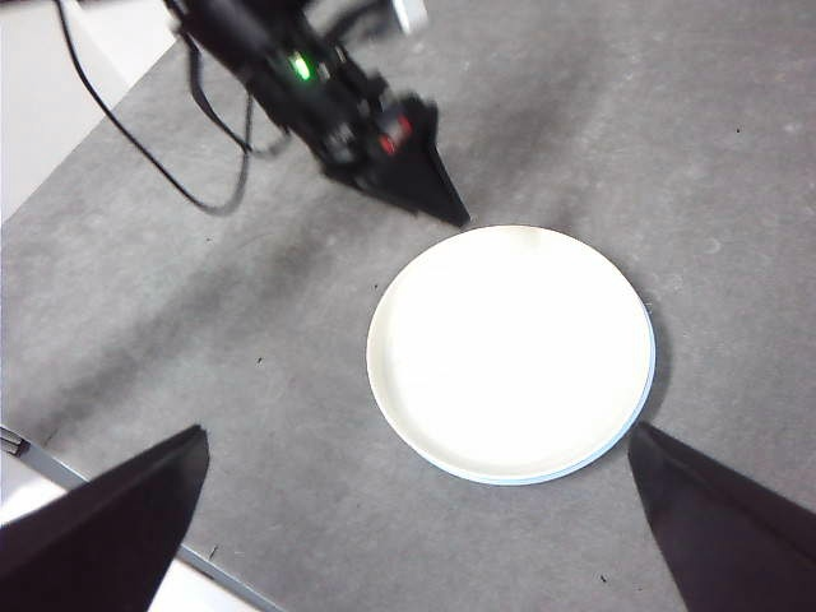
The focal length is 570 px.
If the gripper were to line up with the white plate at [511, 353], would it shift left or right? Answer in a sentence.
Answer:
Aligning the TCP with the white plate requires a shift to the right.
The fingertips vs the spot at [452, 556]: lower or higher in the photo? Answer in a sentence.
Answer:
The fingertips are higher in the photo.
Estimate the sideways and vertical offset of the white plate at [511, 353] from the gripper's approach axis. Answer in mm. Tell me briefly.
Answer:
You'd move 71 millimetres right and 121 millimetres down.
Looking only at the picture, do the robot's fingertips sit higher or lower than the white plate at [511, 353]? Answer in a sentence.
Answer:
In the picture, the robot's fingertips appear lower than the white plate at [511, 353].
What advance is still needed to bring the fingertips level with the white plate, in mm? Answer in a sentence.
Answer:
Along the tool axis, the white plate sits beyond the tool tip by 290 millimetres.
